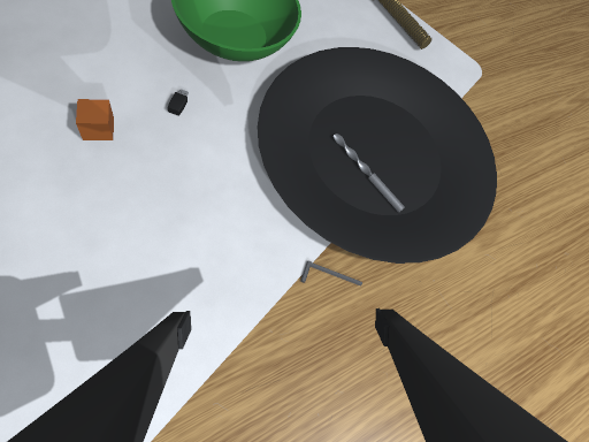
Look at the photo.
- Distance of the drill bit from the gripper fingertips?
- 23.2 cm
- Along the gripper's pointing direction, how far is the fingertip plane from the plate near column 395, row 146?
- 24.8 cm
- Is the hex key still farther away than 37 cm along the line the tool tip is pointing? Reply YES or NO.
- NO
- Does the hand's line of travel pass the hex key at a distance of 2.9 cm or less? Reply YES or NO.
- NO
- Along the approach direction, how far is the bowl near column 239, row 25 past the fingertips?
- 30.0 cm
